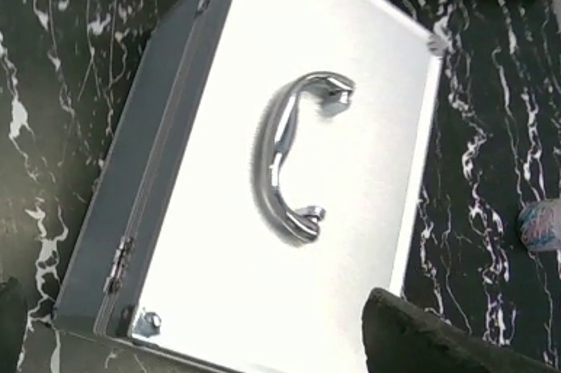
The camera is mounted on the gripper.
<question>How far does the arm still need to advance before the fingertips are even with the lid @ 257,304?
Options: 73mm | 116mm | 185mm | 295mm</question>
<answer>73mm</answer>
<question>Is the lid @ 257,304 positioned to the left or right of the gripper in this frame?
Options: left | right</question>
<answer>right</answer>
